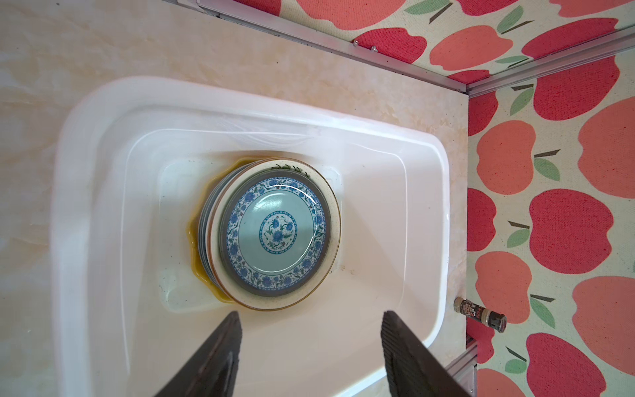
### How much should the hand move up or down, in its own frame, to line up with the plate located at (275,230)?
The TCP, moving up or down in the gripper's frame to center on the plate located at (275,230), needs to go 3.3 inches down.

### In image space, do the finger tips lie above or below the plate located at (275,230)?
In the shot, the finger tips are below the plate located at (275,230).

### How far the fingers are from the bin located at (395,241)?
The fingertips are 9.8 inches from the bin located at (395,241).

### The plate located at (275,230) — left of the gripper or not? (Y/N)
Y

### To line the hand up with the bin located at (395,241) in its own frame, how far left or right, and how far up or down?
To line the gripper up with the bin located at (395,241) in its own frame, it should move 4.6 inches right and 4.4 inches down.

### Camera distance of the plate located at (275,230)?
Approximately 11.4 inches.

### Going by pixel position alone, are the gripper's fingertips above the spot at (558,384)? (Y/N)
Y.

